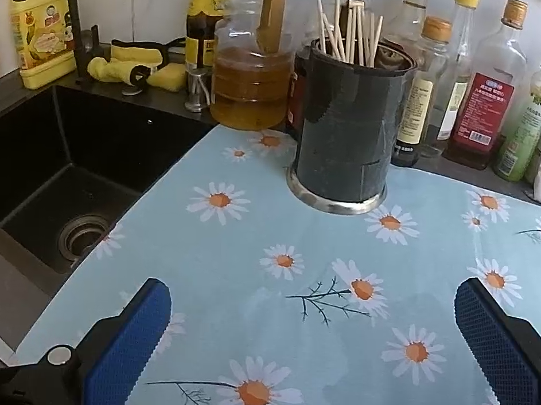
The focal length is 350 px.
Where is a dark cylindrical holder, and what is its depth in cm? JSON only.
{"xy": [351, 105], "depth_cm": 31.2}
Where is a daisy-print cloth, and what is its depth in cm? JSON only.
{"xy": [313, 382], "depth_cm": 22.9}
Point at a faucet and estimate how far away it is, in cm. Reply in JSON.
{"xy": [84, 43], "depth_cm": 52.9}
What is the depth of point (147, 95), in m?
0.543
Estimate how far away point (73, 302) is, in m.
0.238
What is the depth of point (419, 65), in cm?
39.9
